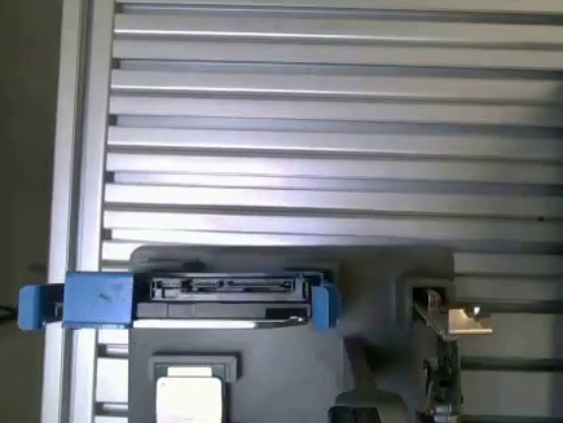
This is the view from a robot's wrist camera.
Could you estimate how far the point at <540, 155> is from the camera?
34.0 cm
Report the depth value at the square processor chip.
32.2 cm
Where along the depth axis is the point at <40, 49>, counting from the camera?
126.3 cm
